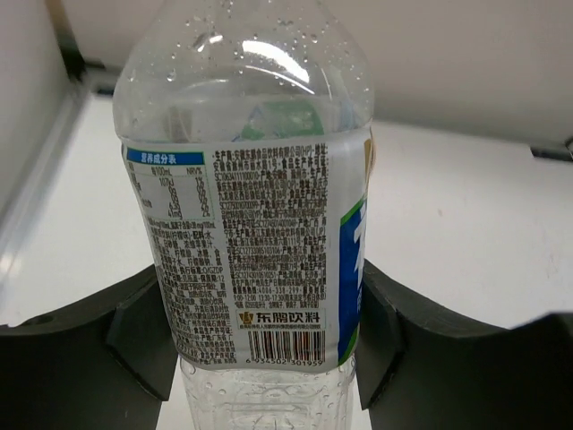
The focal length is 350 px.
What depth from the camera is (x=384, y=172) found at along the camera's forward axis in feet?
2.308

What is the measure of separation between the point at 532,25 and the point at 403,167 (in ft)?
1.077

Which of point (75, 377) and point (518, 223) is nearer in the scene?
point (75, 377)

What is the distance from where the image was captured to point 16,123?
1.945 ft

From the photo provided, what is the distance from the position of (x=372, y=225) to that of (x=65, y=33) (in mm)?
700

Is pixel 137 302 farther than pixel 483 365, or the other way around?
pixel 137 302

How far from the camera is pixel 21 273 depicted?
1.690 feet

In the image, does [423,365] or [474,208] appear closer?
[423,365]

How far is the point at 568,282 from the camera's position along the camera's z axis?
0.645m

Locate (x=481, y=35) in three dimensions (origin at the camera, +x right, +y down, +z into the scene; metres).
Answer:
(0.375, -0.340, 0.646)

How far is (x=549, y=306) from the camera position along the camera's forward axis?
61.5cm

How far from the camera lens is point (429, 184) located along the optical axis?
706 millimetres

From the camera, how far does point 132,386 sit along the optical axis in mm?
90

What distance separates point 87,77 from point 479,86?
2.698 feet

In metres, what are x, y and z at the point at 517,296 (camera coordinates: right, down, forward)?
(0.421, 0.139, 0.616)

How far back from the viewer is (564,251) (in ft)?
2.221

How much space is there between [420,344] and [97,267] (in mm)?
562
